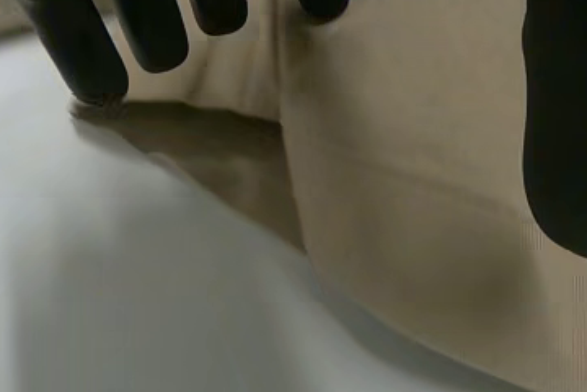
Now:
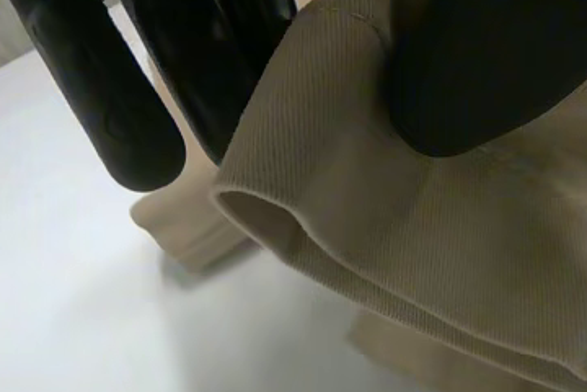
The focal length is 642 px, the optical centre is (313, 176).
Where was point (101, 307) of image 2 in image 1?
out of view
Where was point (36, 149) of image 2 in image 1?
out of view
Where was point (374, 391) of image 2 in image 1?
[60, 135]
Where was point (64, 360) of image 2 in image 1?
out of view
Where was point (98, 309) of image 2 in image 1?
out of view
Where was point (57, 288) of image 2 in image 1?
out of view
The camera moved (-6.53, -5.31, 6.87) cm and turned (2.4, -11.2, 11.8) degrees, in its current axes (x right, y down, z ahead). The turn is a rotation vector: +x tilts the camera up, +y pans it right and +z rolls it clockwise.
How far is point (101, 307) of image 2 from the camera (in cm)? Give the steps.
In image 1: out of view, so can't triangulate
Depth by eye ≈ 26.5 cm
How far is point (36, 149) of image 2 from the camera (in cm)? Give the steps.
In image 1: out of view, so can't triangulate
Depth by eye ≈ 43.2 cm
